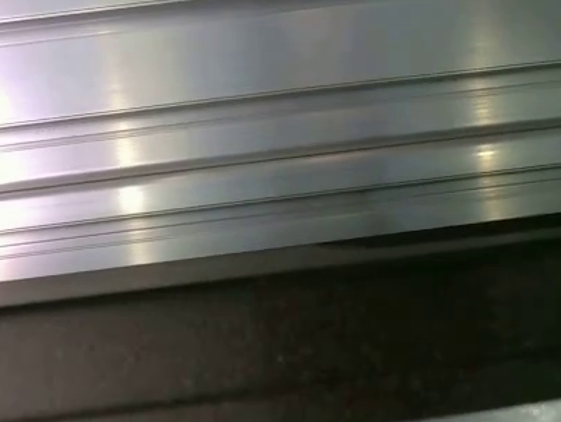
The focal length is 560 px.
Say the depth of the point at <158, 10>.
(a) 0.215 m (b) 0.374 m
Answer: a
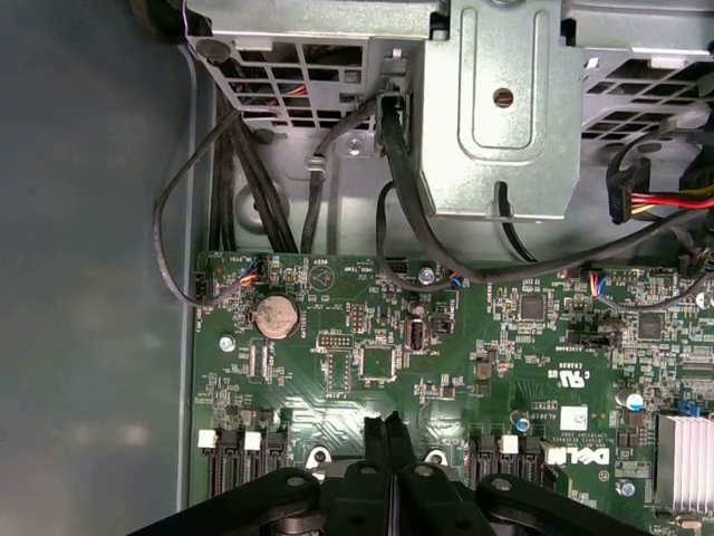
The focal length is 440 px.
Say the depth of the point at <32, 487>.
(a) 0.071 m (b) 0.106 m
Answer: b
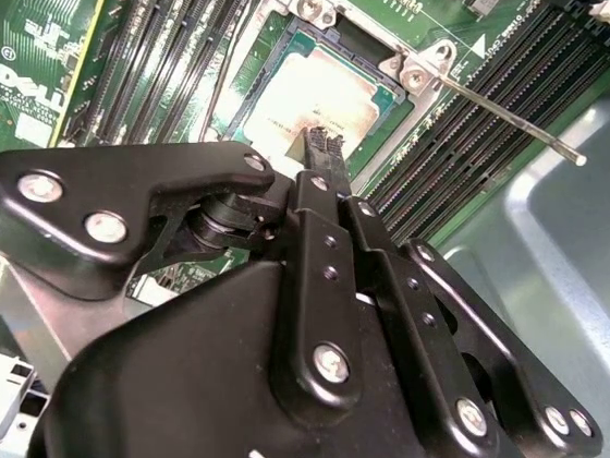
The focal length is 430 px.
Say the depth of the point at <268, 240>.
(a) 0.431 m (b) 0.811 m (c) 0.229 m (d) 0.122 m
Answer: d
